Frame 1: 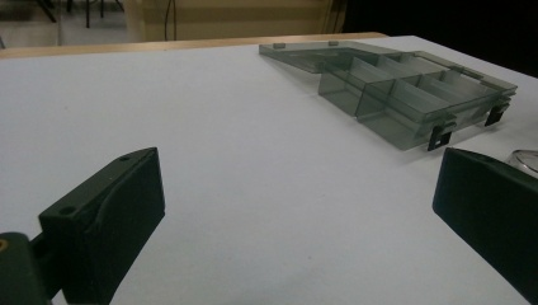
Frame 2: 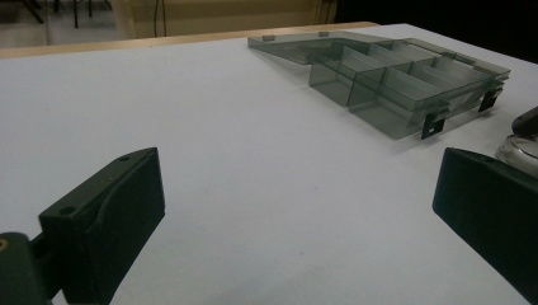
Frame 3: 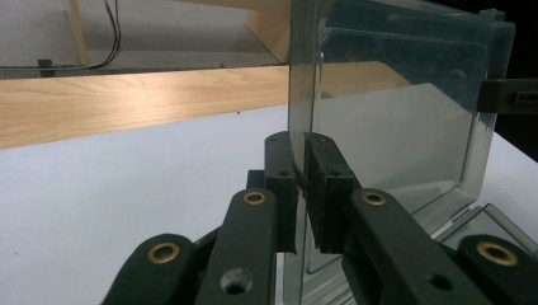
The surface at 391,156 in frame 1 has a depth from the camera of 24.6 cm.
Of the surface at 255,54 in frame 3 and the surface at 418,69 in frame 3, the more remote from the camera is the surface at 255,54 in frame 3.
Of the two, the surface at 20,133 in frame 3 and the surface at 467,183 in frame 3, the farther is the surface at 467,183 in frame 3.
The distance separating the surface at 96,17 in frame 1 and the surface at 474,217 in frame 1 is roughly 363.8 cm.
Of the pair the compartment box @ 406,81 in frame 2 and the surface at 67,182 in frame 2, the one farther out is the compartment box @ 406,81 in frame 2.
